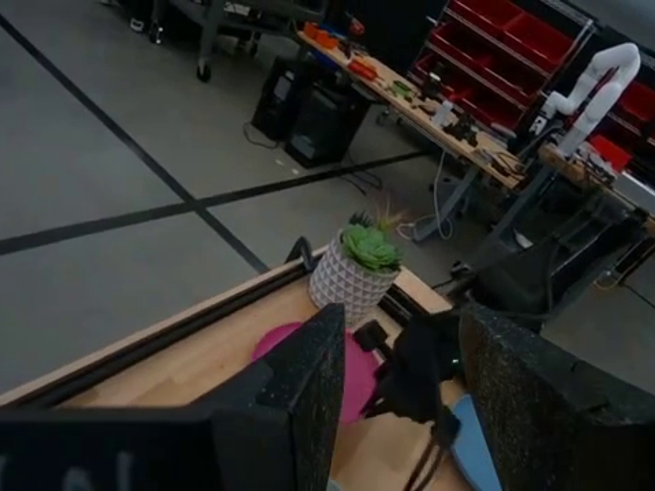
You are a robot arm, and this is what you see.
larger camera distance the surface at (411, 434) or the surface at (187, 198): surface at (187, 198)
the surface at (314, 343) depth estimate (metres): 0.08
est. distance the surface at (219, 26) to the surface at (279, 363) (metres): 4.22
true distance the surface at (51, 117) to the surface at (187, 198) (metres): 0.82
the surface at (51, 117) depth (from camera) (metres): 2.43
